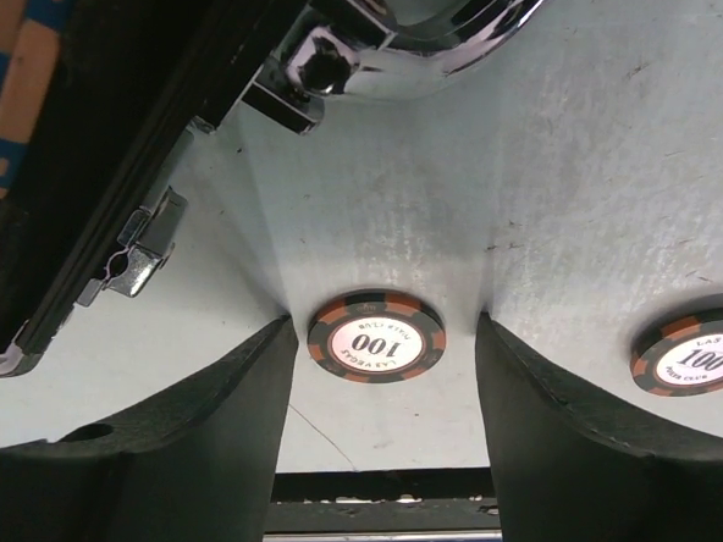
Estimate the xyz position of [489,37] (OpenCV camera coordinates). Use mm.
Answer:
(20, -37, 82)

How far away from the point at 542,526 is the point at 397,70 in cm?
7.7

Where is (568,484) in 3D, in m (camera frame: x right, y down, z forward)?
(0.030, 0.031, 0.074)

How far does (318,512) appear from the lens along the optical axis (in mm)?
250

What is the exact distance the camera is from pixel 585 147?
0.348ft

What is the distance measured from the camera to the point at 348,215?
121 mm

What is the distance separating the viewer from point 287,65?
64 millimetres

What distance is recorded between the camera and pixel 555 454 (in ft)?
0.261

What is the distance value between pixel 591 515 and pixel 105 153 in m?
0.076

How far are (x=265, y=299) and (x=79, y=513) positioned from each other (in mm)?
93

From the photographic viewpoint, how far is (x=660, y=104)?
0.324 feet

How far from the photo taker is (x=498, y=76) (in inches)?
3.78

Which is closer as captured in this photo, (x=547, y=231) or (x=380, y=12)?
(x=380, y=12)

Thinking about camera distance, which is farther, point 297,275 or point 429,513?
point 429,513

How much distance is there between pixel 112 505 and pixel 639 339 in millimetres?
146

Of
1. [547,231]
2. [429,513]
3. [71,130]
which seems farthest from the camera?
[429,513]

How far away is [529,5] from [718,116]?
0.050 metres

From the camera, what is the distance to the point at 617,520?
0.059 m

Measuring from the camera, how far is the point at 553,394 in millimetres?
89

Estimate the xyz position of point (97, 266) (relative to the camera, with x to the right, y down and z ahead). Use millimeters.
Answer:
(-41, -1, 84)

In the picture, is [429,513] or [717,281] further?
[429,513]

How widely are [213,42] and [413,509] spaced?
0.780 ft

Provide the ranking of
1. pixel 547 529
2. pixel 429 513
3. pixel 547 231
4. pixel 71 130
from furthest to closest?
pixel 429 513 > pixel 547 231 > pixel 547 529 > pixel 71 130
